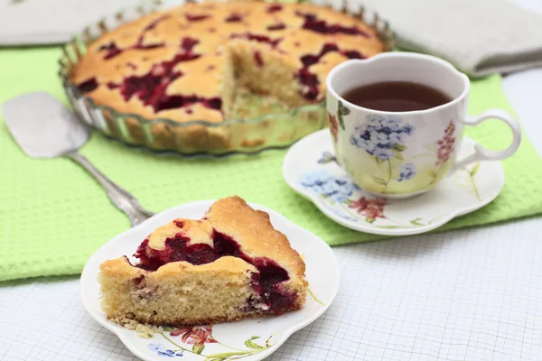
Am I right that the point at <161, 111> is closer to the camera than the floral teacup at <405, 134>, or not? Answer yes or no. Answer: No.
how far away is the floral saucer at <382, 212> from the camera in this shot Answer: About 22.5 inches.
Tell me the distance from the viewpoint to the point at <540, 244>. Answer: About 21.7 inches.
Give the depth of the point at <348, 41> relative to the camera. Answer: About 30.0 inches.
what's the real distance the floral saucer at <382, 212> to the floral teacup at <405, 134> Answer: About 2.3 inches.
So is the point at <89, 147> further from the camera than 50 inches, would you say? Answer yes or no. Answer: No.
